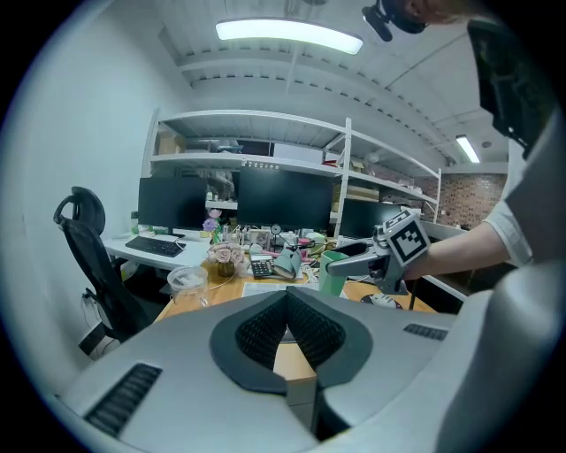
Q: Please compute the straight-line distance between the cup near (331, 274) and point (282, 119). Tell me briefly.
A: That's roughly 50.1 inches.
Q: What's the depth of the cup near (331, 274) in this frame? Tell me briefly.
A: Approximately 9.2 inches.
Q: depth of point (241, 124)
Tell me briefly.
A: Approximately 44.5 inches.
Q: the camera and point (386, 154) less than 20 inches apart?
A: No
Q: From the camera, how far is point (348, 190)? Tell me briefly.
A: I'd estimate 47.4 inches.
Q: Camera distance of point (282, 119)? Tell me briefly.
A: Depth: 39.1 inches.
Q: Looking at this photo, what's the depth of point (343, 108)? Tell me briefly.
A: Somewhere near 62.8 inches.
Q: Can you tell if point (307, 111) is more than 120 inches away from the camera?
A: No
